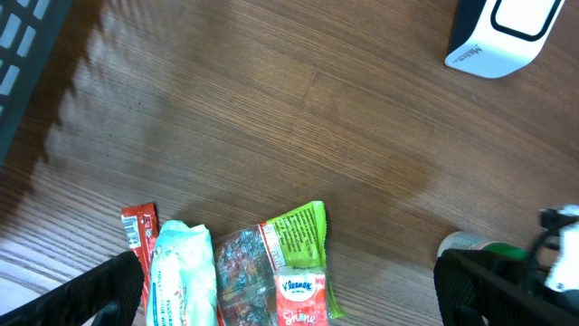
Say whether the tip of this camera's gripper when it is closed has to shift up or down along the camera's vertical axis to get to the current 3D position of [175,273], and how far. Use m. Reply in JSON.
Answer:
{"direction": "down", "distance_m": 0.067}

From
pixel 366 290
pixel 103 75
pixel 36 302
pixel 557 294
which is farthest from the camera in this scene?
pixel 366 290

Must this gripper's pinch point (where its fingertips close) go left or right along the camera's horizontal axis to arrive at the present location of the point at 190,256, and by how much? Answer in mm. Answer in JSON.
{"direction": "left", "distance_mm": 93}

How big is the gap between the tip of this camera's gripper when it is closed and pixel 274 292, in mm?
239

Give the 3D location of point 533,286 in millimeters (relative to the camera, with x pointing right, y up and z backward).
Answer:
(208, -105, -249)

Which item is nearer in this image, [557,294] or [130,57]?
[557,294]

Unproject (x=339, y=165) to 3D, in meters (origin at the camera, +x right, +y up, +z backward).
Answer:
(0.059, -0.002, -0.355)

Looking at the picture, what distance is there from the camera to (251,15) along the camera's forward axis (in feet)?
1.107

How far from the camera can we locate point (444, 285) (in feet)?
0.296

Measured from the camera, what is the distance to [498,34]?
32.3 cm

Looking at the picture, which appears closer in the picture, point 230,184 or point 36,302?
point 36,302

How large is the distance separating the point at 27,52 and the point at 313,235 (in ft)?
1.037

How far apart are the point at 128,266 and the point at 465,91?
1.412ft

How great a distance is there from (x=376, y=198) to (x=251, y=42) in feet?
0.785

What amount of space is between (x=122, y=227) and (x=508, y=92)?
0.515 metres

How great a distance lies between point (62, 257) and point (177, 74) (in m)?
0.226

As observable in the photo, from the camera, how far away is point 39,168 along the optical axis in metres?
0.297

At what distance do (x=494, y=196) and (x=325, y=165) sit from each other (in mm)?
242

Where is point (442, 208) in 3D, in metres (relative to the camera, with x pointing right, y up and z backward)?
(0.198, -0.059, -0.379)

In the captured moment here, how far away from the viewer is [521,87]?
40.3 centimetres

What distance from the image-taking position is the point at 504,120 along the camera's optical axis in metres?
0.398

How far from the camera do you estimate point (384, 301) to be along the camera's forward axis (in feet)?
1.191

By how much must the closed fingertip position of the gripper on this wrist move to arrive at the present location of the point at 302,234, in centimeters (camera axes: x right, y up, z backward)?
(1.4, -4.3, -21.9)

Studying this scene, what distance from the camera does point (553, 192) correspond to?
0.411 metres

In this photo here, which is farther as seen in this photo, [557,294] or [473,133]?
[473,133]

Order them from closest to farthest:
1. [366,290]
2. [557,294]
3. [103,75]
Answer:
[557,294]
[103,75]
[366,290]

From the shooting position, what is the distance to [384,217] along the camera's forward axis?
365 mm
